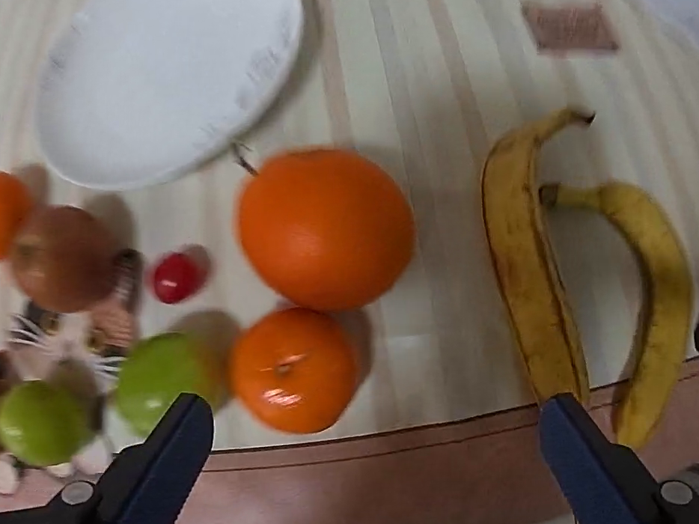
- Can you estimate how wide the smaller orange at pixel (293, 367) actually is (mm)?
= 60
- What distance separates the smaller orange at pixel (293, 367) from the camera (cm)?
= 20.9
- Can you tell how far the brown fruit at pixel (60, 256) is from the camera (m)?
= 0.206
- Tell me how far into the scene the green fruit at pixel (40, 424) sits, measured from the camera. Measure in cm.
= 19.7
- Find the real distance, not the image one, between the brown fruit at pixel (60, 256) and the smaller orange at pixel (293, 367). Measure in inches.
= 5.6
